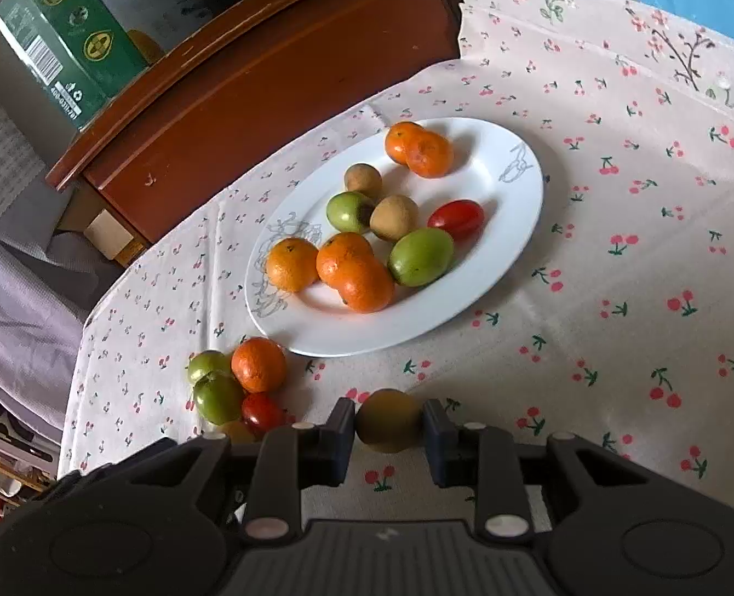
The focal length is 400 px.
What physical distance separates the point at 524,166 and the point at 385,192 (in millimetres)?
101

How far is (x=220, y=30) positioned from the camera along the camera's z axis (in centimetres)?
30.1

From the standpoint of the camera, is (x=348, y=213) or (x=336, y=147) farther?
(x=336, y=147)

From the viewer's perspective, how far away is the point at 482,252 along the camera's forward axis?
0.658ft

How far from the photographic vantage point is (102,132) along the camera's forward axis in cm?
33.1

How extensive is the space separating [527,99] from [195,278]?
0.328 metres

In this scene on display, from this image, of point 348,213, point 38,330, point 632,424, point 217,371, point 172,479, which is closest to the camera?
point 172,479

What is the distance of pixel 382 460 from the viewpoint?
6.65 inches

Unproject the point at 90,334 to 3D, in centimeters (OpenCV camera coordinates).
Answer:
(-34.5, 4.2, 42.1)

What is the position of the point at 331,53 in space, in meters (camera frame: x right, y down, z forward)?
(-0.039, -0.246, 0.358)

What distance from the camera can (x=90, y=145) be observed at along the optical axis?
0.334 meters

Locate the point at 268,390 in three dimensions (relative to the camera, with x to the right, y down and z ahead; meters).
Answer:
(-0.054, 0.050, 0.214)

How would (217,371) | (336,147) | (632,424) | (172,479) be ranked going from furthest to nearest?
(336,147) > (217,371) > (632,424) > (172,479)

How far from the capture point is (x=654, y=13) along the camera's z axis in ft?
0.445

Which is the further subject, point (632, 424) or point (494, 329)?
point (494, 329)

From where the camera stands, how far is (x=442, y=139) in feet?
0.812

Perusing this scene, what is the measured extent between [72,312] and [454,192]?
599mm

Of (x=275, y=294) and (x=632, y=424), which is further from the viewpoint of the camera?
(x=275, y=294)

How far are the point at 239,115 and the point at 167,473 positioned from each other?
0.392 metres

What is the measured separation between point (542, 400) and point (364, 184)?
18.0cm

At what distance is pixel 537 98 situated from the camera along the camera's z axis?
0.280m

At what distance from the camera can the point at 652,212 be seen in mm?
171

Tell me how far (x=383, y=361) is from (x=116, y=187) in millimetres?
383
